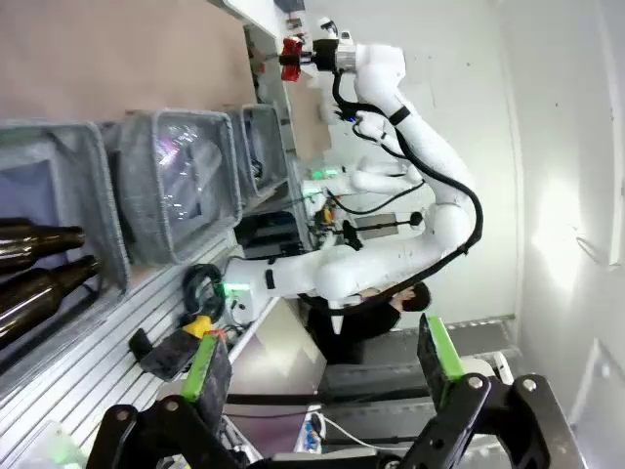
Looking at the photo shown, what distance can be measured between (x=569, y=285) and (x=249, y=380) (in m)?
2.640

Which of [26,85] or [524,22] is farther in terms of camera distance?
[524,22]

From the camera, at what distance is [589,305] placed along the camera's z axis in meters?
1.982

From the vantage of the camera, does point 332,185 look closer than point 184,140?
No

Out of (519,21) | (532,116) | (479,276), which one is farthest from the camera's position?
(479,276)

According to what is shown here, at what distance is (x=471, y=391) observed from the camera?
85 millimetres

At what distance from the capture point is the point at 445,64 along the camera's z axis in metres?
3.003

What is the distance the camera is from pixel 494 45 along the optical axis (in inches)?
109.01

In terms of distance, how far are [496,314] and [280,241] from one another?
10.012ft

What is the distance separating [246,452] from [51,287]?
703 millimetres

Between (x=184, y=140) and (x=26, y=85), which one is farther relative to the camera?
(x=184, y=140)

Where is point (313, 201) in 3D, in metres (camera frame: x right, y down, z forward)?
(0.006, -0.229, 2.093)

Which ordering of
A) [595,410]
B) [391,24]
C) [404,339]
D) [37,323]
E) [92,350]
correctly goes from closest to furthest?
[37,323], [92,350], [595,410], [391,24], [404,339]

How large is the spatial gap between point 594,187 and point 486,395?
8.104 ft

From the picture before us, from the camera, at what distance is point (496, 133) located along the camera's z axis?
3114mm

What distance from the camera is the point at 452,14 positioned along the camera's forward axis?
9.079 ft

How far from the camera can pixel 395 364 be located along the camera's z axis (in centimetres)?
394.8

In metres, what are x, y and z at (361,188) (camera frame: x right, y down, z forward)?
(0.294, -0.313, 2.092)

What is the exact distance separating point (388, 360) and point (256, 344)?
3.346 m

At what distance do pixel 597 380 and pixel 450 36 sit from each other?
3340 millimetres

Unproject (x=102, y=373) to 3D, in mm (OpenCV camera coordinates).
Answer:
(-388, 246, 535)

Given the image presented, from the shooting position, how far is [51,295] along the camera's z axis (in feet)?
0.951

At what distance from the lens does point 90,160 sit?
0.362 metres
